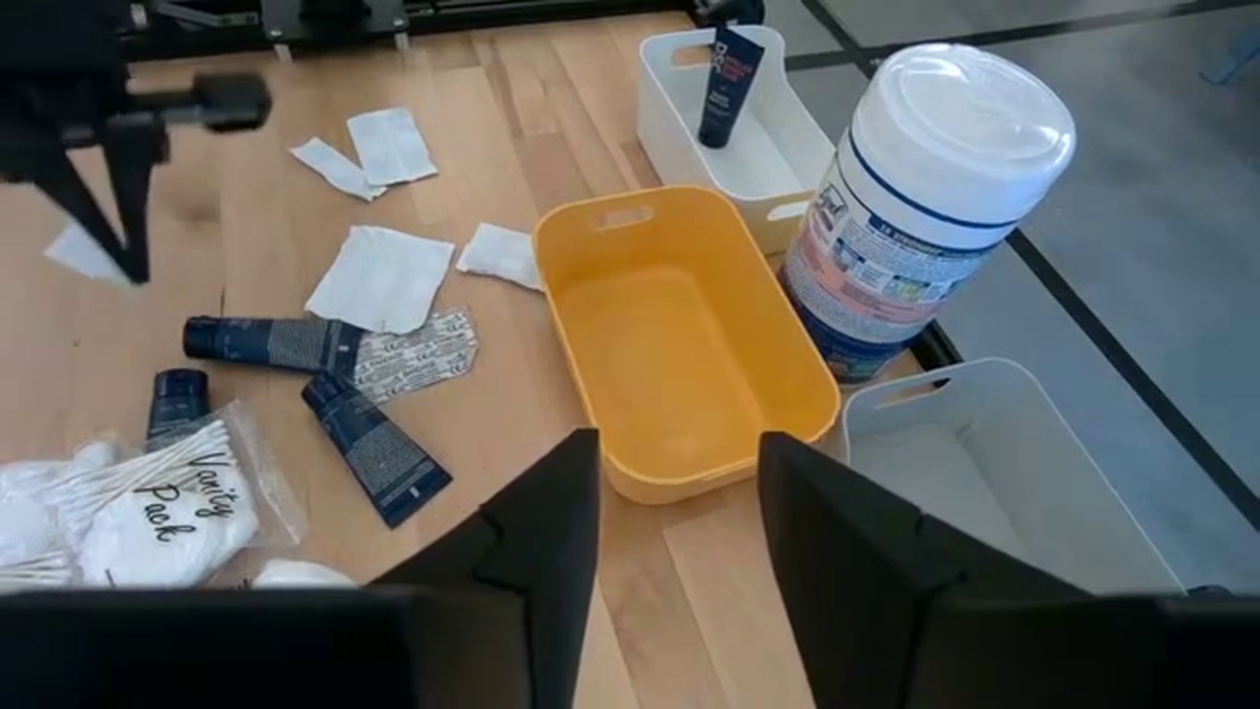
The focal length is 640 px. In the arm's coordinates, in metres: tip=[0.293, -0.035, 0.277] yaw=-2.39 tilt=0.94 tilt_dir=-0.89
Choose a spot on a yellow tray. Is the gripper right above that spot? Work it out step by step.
Yellow tray: pixel (670, 355)
Where the gripper would land: (594, 668)
Gap right in the image: about 0.048 m
Gap up in the image: about 0.205 m
Image right, in the arm's axes = (cos(yaw), sin(yaw)) = (cos(-2.39), sin(-2.39)) = (-0.731, -0.683)
Image up, in the arm's axes = (-sin(yaw), cos(yaw)) = (0.683, -0.731)
Move = gap right * image right + gap up * image up = 0.048 * (-0.731, -0.683) + 0.205 * (0.683, -0.731) = (0.105, -0.183) m
Target = tip + move = (0.293, -0.035) + (0.105, -0.183) = (0.398, -0.218) m
Distance to move = sqrt(0.105^2 + (-0.183)^2) = 0.211 m
Lined up (within 0.02 m)? 0.211 >= 0.02, so no
